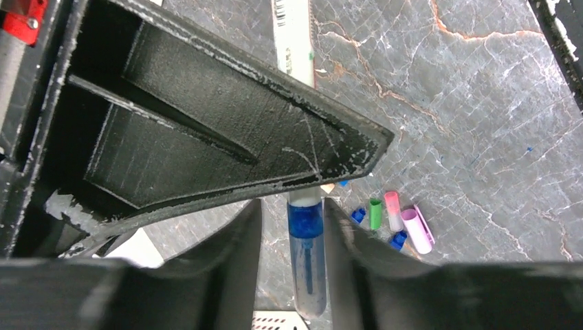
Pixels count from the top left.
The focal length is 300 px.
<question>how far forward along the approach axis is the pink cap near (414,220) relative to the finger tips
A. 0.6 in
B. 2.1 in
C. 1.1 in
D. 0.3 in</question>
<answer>B</answer>
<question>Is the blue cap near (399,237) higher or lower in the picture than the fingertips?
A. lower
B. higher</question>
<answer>A</answer>
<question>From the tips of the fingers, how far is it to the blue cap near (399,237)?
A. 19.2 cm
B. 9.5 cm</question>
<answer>A</answer>
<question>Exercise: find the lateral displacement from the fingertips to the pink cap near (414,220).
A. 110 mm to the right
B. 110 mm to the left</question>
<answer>A</answer>
